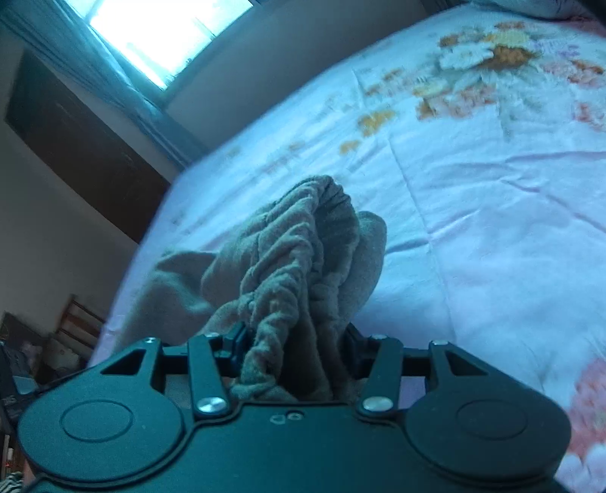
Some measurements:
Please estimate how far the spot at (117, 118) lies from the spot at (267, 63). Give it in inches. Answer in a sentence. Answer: The segment joining the spot at (117, 118) and the spot at (267, 63) has a length of 41.3 in.
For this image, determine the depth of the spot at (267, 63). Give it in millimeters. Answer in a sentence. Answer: In camera coordinates, the spot at (267, 63) has a depth of 1192 mm.
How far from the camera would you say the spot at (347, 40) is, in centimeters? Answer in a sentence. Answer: Measured from the camera, the spot at (347, 40) is 106.4 cm away.
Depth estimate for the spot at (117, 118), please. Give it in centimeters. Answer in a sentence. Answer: The range from the camera to the spot at (117, 118) is 140.5 cm.
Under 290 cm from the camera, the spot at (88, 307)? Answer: yep
